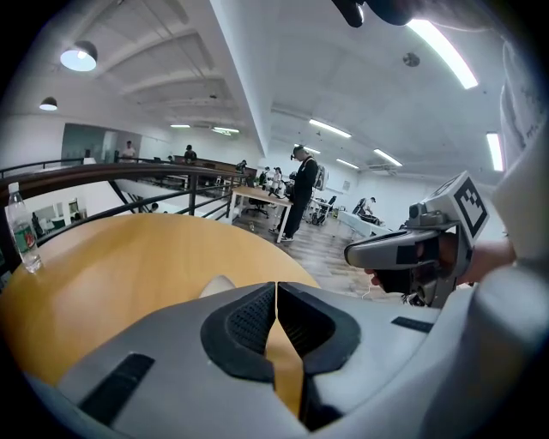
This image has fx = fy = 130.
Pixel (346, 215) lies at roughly 10.1 ft from the camera.
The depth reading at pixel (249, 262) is 1.4 ft.
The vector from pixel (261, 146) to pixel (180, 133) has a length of 15.0 ft.
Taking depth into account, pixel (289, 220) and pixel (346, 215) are 5.8 ft apart.
